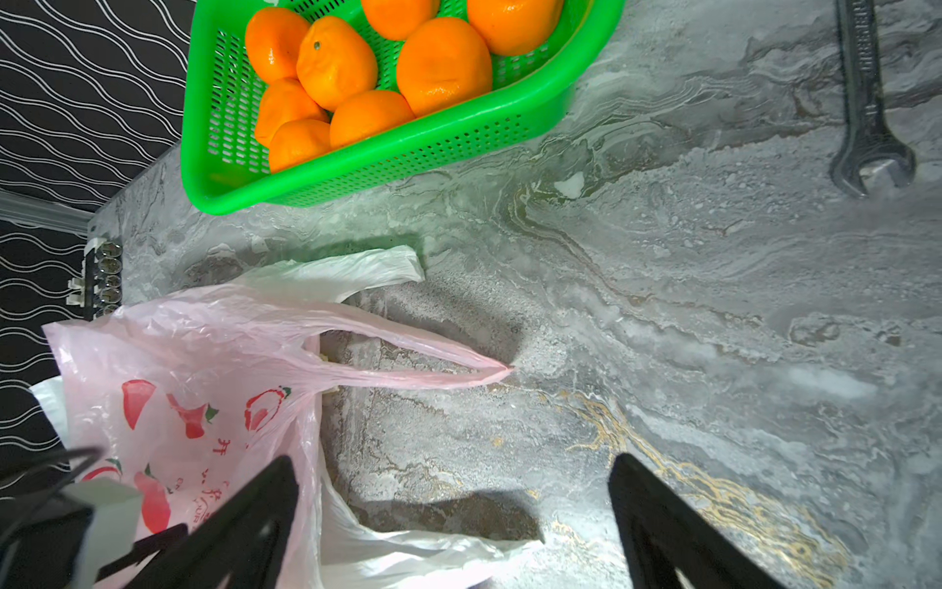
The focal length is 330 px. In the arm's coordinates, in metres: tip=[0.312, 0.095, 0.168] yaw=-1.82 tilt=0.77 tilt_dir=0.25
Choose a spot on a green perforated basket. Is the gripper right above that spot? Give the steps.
Green perforated basket: at (407, 147)
Going straight down, the gripper lands at: (550, 406)
Error right in the image ~ -0.067 m
Error up in the image ~ 0.153 m
Image right, in the arm's axes = (cos(yaw), sin(yaw)) = (cos(-1.82), sin(-1.82)) = (-0.247, -0.969)
Image up, in the arm's axes = (-sin(yaw), cos(yaw)) = (0.969, -0.247)
Move = error right * image right + error up * image up = -0.067 * (-0.247, -0.969) + 0.153 * (0.969, -0.247) = (0.165, 0.027) m
Target = tip + move = (0.312, 0.095) + (0.165, 0.027) = (0.477, 0.122) m
Distance to move = sqrt(0.165**2 + 0.027**2) = 0.167 m
Lined up (within 0.02 m)? 0.167 >= 0.02, so no
